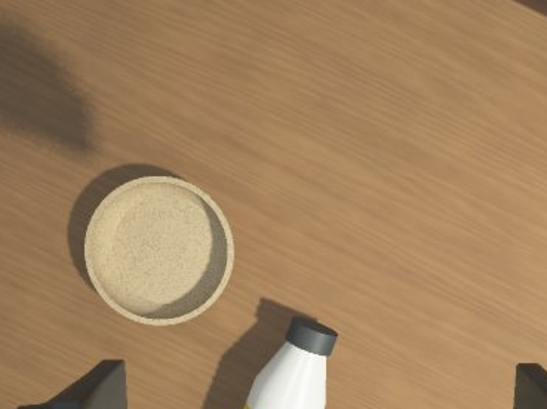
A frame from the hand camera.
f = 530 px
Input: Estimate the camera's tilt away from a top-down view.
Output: 6°
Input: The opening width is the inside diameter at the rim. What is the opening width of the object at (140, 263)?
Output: 8 cm
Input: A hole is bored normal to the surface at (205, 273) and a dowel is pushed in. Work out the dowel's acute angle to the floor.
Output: 89°
